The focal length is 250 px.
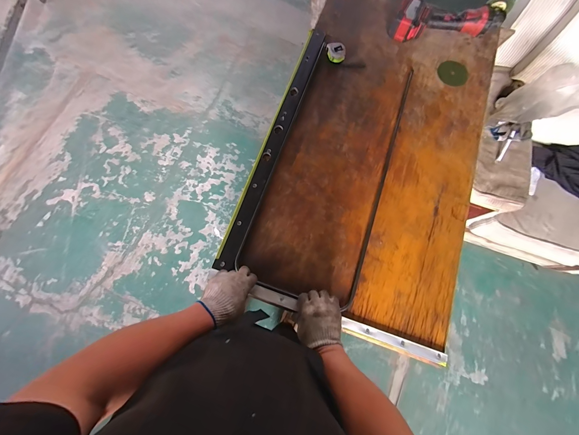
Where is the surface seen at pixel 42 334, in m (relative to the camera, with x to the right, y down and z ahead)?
(-1.315, 0.623, 1.333)

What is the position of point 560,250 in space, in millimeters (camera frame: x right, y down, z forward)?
(1300, 156, 1201)

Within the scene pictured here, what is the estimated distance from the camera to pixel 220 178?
1.547 meters

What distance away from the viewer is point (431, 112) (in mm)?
826

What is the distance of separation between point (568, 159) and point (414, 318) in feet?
4.174

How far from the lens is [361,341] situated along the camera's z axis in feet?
4.426

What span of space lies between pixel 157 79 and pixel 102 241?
1115mm

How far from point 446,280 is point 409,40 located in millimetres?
824

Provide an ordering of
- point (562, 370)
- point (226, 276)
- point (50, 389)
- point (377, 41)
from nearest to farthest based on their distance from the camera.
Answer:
point (50, 389)
point (226, 276)
point (377, 41)
point (562, 370)

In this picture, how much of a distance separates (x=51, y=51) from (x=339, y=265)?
8.104 ft

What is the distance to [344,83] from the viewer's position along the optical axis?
0.845 meters

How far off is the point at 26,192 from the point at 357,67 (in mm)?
1896

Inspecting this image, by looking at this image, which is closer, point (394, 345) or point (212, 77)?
point (394, 345)

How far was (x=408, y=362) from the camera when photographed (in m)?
1.338

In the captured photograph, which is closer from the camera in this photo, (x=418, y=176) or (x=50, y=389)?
(x=50, y=389)

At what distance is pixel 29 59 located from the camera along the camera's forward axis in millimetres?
1677

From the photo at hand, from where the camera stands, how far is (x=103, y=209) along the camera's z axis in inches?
57.28

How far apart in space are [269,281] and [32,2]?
2550 millimetres

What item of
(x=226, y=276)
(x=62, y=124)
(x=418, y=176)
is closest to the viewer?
(x=226, y=276)

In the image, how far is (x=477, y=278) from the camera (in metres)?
1.448

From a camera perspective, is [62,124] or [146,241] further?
[62,124]

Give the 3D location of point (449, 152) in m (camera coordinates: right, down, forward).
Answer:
(0.505, -0.206, 0.791)

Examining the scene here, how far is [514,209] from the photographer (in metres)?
1.010
